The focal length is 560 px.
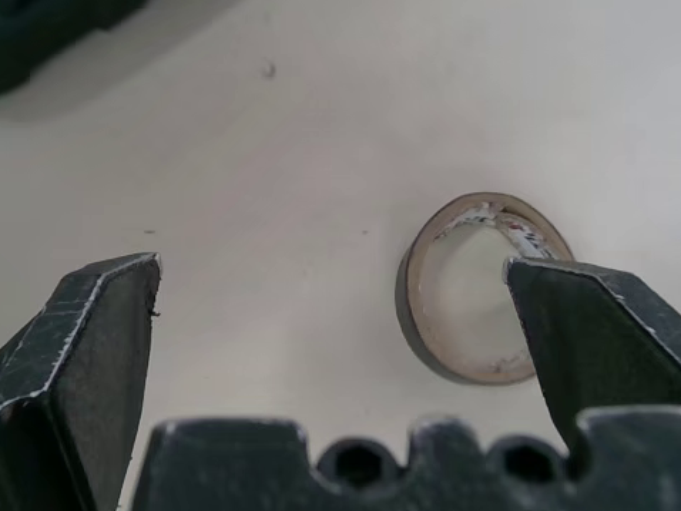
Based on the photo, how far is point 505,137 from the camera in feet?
0.590

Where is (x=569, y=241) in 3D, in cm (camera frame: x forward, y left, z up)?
(17.3, -6.8, 0.4)

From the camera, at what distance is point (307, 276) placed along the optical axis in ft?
0.540

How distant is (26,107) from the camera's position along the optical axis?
16.8 cm

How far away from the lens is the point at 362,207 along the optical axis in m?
0.171

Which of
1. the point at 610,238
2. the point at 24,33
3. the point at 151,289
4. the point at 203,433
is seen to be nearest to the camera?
the point at 203,433

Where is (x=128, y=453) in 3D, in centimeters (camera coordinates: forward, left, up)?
(7.7, 3.0, -2.8)

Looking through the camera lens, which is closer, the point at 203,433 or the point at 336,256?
the point at 203,433

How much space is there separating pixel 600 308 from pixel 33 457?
0.072 meters

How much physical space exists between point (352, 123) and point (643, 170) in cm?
9.0

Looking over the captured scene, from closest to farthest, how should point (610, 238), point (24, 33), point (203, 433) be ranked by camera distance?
point (203, 433)
point (24, 33)
point (610, 238)

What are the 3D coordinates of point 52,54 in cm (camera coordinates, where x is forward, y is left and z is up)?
(17.1, 9.0, 6.3)

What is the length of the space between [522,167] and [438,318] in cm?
5.5

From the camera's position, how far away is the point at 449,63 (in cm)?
18.4

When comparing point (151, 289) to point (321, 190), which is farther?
point (321, 190)

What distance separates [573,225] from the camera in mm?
174

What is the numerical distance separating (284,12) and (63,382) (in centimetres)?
15.8

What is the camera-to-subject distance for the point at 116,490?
71mm

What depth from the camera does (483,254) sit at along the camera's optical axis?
16.9 centimetres

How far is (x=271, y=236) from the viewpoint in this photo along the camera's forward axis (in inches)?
6.54

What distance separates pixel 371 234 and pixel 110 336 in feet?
0.349

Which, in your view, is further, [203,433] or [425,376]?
[425,376]
